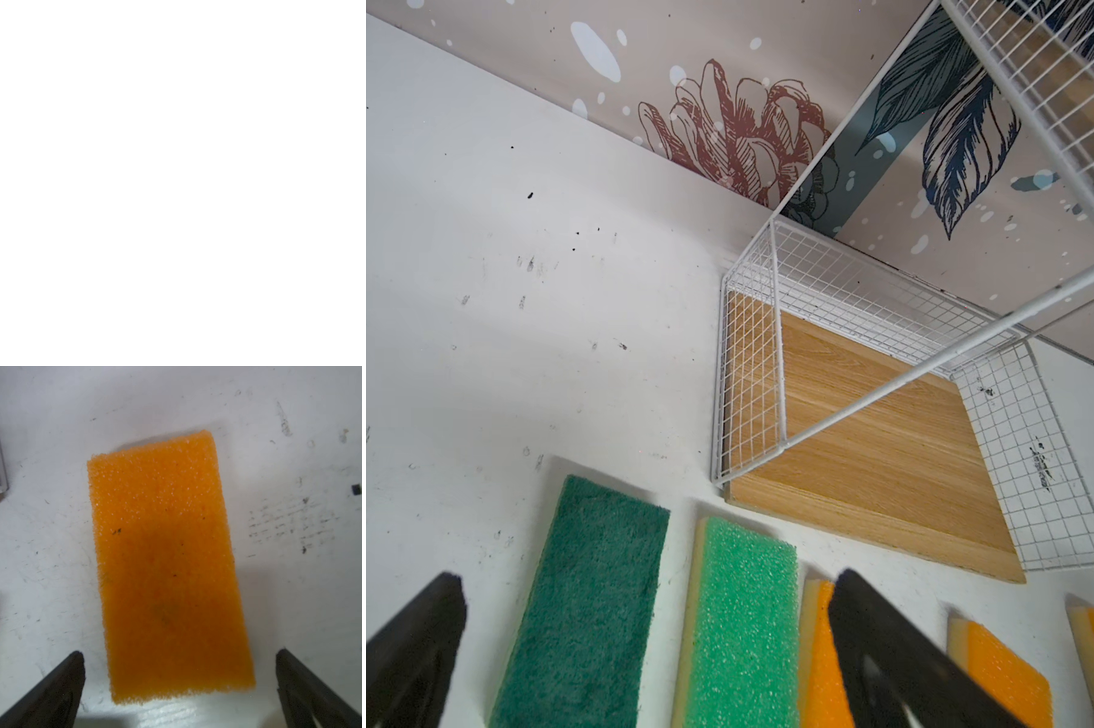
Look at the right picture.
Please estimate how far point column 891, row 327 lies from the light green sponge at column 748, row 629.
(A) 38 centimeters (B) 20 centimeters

(A) 38 centimeters

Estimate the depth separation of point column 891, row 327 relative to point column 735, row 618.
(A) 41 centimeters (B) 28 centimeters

(B) 28 centimeters

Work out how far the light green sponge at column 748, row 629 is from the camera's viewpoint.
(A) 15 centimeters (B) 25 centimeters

(B) 25 centimeters

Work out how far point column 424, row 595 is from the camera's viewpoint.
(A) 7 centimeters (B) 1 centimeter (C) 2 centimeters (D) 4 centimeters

(A) 7 centimeters

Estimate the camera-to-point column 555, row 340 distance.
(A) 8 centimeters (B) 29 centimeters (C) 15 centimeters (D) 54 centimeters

(B) 29 centimeters

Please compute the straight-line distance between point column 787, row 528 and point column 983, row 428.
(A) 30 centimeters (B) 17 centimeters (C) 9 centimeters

(A) 30 centimeters

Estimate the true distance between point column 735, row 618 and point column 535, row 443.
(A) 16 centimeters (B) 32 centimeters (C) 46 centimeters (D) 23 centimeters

(A) 16 centimeters

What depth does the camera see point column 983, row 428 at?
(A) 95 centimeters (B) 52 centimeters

(B) 52 centimeters

